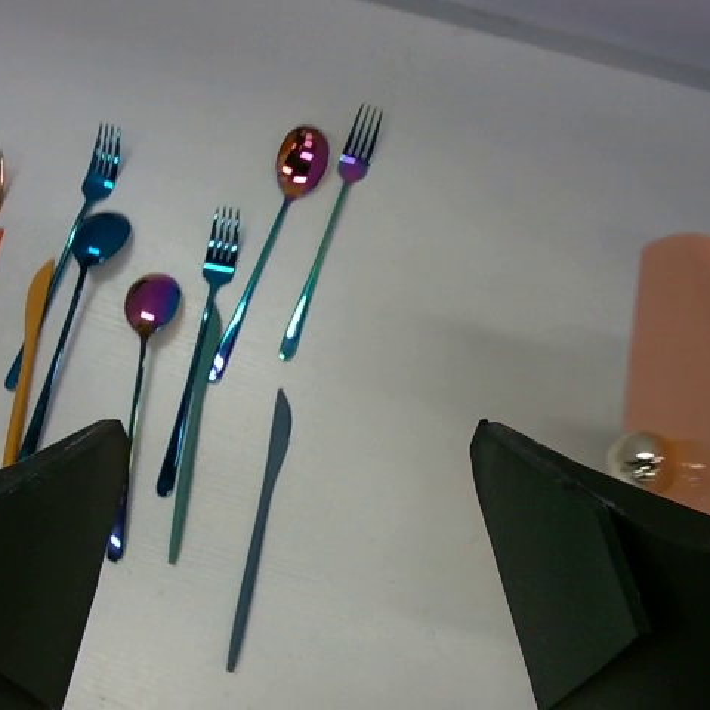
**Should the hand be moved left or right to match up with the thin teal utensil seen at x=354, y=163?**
right

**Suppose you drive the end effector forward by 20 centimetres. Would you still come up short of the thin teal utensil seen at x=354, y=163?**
yep

